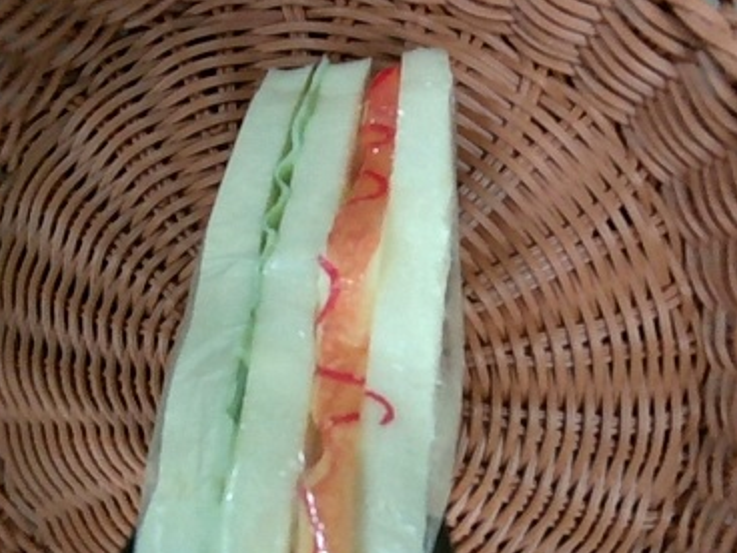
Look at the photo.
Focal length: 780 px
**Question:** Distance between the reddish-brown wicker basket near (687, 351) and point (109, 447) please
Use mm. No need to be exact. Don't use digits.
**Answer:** one hundred seventy millimetres

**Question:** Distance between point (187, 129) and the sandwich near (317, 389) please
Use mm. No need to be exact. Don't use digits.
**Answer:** one hundred six millimetres

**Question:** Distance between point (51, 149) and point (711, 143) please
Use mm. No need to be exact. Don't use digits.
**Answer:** one hundred seventy-seven millimetres

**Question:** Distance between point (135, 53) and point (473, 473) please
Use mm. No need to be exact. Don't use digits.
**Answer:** one hundred fifty millimetres

